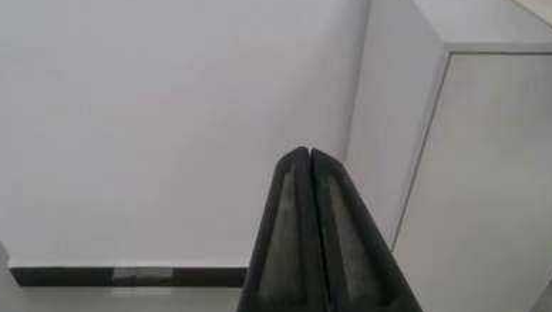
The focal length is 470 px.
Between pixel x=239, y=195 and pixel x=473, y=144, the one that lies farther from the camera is pixel x=239, y=195.
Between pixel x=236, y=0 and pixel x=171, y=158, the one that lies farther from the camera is pixel x=171, y=158.
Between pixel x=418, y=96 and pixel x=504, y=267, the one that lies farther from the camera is pixel x=504, y=267.
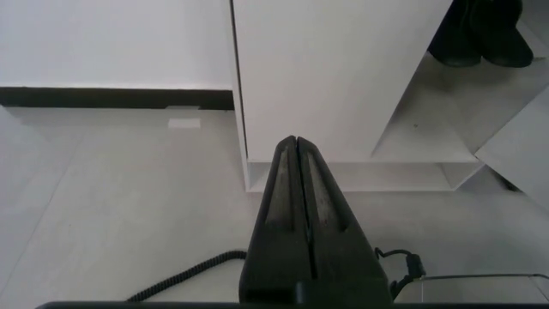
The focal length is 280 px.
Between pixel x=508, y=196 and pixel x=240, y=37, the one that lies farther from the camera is pixel x=508, y=196.
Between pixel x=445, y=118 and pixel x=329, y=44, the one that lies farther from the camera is pixel x=445, y=118.
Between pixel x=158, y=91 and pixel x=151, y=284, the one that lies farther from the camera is pixel x=158, y=91.
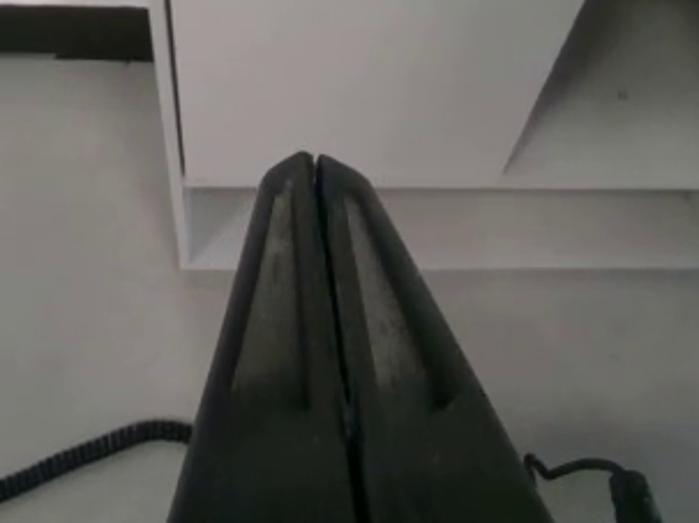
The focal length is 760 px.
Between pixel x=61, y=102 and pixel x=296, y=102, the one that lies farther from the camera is pixel x=61, y=102.
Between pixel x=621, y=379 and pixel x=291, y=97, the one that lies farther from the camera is pixel x=621, y=379.
